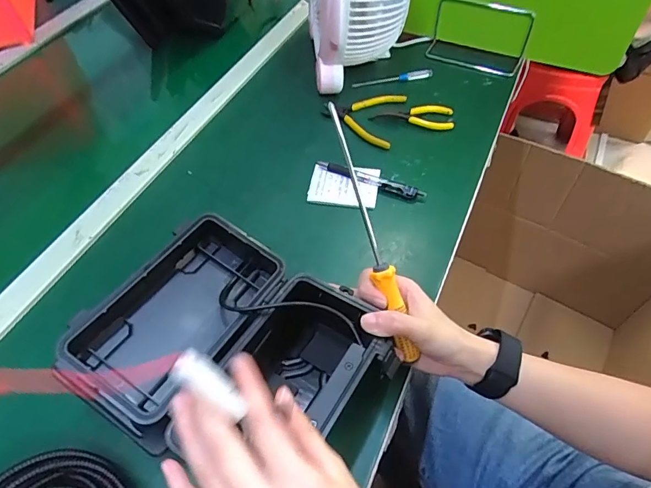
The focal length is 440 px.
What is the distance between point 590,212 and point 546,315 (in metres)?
0.331

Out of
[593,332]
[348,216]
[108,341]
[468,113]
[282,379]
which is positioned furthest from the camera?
[593,332]

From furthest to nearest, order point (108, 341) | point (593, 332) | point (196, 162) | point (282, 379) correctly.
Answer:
1. point (593, 332)
2. point (196, 162)
3. point (282, 379)
4. point (108, 341)

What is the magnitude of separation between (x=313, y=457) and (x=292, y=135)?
1.521ft

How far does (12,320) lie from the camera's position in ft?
1.548

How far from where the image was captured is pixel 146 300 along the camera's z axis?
391mm

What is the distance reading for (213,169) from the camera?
59.1 cm

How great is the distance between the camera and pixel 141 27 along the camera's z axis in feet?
2.539

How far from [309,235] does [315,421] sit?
25.9 centimetres

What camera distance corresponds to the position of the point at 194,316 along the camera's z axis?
0.394 m

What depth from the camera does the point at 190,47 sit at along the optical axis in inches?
32.53

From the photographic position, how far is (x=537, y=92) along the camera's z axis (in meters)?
1.105

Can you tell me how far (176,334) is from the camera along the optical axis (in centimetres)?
38.4

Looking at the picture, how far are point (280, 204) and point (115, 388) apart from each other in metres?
0.290

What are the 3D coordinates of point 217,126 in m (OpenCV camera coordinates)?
(-0.155, -0.169, 0.628)

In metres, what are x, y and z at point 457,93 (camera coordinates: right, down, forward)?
(0.202, -0.230, 0.670)

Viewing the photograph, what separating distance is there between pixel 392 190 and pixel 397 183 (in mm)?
14

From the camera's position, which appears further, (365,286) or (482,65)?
(482,65)

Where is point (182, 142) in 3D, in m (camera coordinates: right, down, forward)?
(-0.201, -0.142, 0.614)

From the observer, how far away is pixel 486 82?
0.670 m

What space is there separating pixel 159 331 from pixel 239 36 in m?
0.716

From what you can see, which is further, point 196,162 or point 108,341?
point 196,162

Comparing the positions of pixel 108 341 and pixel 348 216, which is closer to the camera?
pixel 108 341
